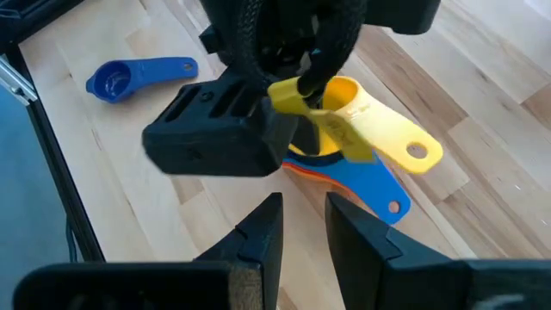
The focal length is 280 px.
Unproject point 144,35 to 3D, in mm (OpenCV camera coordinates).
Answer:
(-186, -165, 378)

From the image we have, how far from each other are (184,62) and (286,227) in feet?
0.770

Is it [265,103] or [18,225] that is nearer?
[265,103]

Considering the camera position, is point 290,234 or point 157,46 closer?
point 290,234

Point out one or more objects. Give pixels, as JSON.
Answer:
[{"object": "blue handle", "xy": [379, 185]}]

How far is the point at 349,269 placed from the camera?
79 mm

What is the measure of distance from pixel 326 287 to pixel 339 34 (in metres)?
0.237

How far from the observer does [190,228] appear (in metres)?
0.298

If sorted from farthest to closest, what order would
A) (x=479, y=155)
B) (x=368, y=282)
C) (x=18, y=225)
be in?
(x=18, y=225)
(x=479, y=155)
(x=368, y=282)

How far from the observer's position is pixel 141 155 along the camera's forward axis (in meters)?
0.330

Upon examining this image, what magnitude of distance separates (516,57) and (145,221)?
0.436 metres

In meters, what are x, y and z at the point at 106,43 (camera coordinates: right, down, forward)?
(-0.243, -0.158, 0.385)

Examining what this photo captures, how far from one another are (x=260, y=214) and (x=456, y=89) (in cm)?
29.7

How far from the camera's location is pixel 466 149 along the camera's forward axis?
275 millimetres

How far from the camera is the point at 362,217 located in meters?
0.081

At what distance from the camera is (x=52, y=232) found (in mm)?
322

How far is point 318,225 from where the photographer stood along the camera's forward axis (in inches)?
10.98

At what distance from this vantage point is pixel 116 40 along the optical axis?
38.3cm
